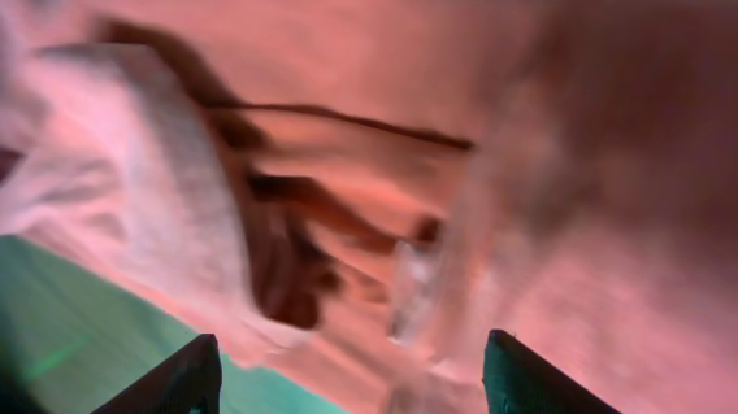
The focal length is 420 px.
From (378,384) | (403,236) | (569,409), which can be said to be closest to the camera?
(569,409)

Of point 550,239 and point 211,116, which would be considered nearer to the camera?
point 550,239

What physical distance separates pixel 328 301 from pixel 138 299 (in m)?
0.131

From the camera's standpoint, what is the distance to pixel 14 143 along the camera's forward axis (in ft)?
0.701

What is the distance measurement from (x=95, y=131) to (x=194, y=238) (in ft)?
0.203

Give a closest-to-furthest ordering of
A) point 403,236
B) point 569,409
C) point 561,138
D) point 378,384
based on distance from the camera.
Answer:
point 569,409, point 561,138, point 403,236, point 378,384

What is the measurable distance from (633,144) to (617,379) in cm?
6.7

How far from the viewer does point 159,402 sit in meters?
0.064

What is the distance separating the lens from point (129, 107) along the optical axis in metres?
0.141

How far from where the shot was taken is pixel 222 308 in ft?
0.457

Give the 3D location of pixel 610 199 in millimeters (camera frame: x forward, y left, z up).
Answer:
(112, -62, 2)

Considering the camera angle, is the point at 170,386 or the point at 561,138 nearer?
the point at 170,386

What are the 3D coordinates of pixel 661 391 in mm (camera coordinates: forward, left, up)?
(118, -80, -51)

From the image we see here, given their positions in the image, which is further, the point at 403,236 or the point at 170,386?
the point at 403,236

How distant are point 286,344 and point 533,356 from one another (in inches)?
3.64

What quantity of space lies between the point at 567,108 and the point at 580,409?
7.5cm

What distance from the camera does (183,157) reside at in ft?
0.453

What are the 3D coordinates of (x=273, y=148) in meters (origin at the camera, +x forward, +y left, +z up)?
(0.149, 0.034, 0.021)

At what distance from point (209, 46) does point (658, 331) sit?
0.551 ft

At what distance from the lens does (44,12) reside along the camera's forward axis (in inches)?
7.24

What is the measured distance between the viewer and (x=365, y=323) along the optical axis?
16.2 centimetres

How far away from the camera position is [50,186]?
178 millimetres

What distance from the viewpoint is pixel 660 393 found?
0.388 feet
